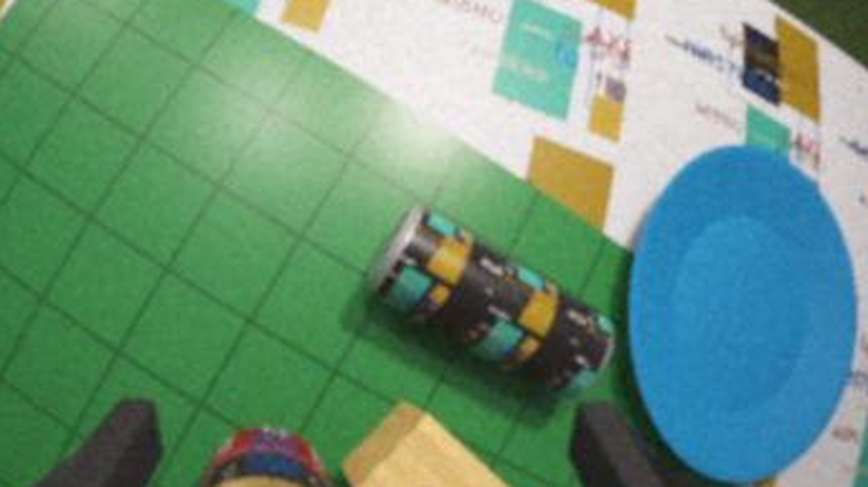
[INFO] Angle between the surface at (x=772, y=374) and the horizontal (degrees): 0
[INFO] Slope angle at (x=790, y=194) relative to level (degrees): 23
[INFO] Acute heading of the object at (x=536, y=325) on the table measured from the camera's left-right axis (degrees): 28
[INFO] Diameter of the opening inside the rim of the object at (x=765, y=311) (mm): 235
